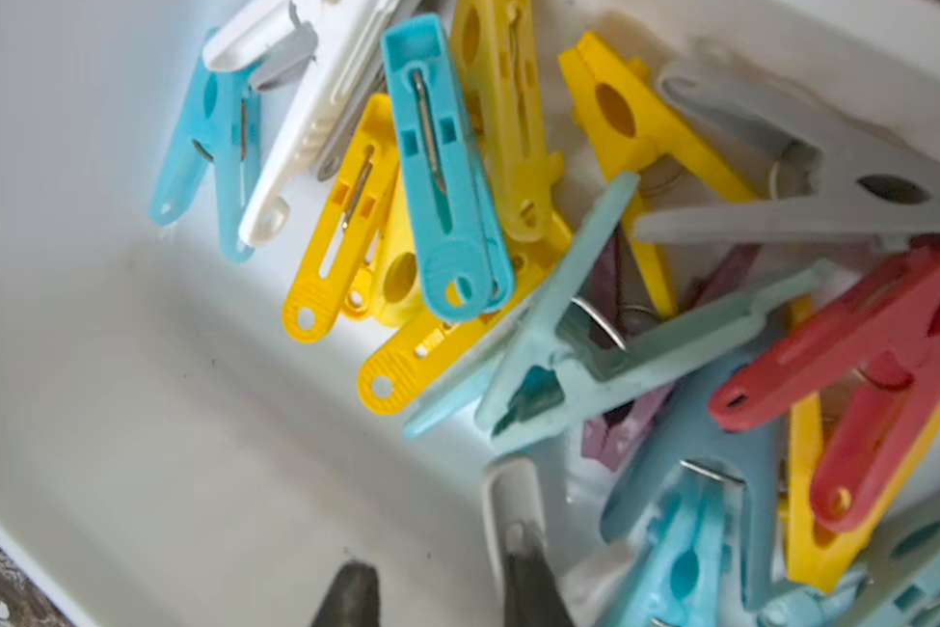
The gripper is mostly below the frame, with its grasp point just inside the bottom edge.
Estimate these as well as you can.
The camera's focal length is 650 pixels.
Q: Is the separation between the storage box at <118, 451> and the tool tip below 2.7 in?
A: nope
